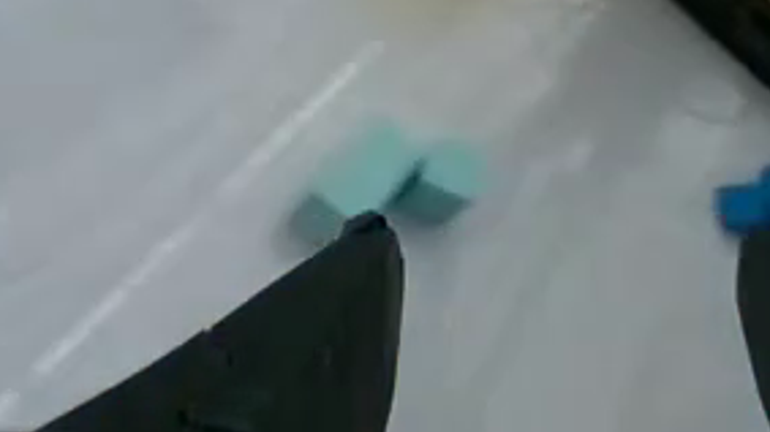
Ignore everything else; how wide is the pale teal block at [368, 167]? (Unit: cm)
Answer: 3.3 centimetres
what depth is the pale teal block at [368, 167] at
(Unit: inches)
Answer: 16.1 inches
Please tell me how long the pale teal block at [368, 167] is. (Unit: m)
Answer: 0.067 metres
